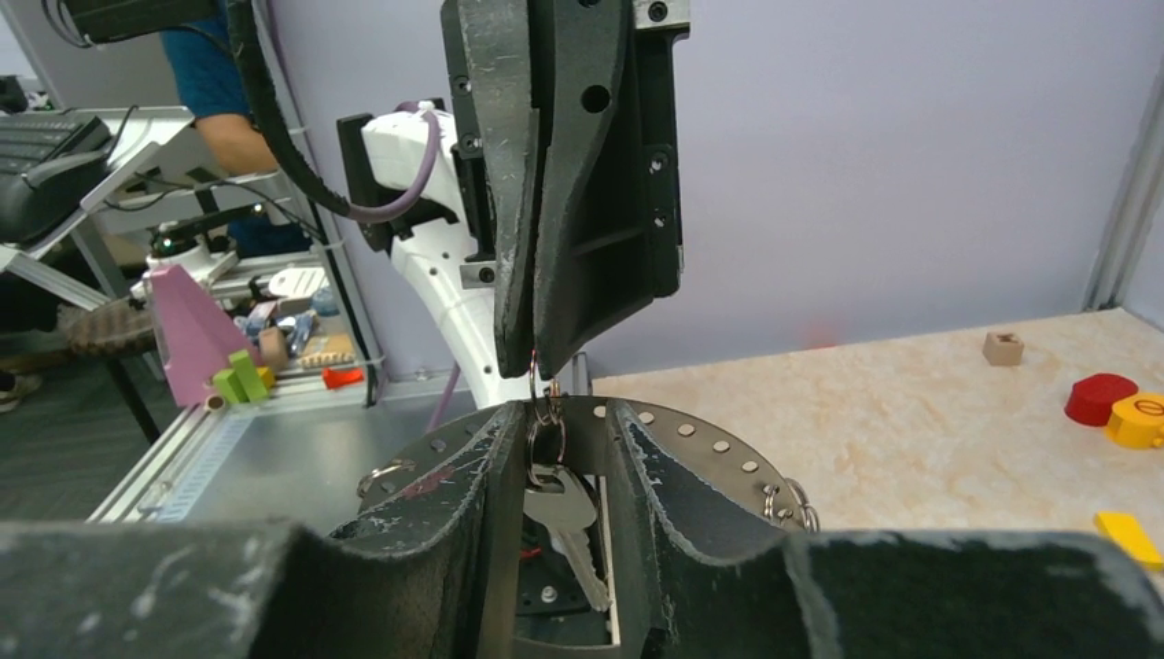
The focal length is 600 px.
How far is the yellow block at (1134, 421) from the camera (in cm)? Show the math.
Physical size ≈ 5.1 cm
Opposite edges: (1134, 396), (1134, 448)
Size in pixels = 448 − 396 = 52 px
Depth = focal length × physical size ÷ size in pixels = 600 × 5.1 ÷ 52 = 58.8 cm
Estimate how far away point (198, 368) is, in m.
0.849
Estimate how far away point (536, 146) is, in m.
0.159
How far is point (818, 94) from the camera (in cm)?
68.1
